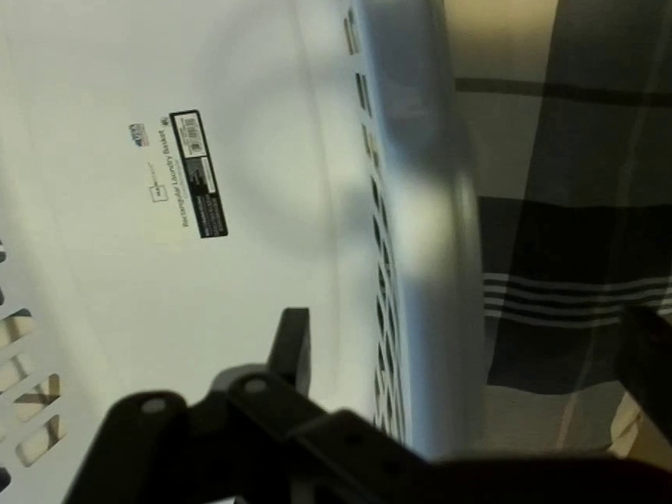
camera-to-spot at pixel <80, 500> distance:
87 mm.
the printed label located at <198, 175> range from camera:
445 mm.
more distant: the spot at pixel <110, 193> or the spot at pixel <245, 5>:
The spot at pixel <110, 193>.
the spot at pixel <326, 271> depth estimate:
457 mm.
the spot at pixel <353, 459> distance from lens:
88 mm.
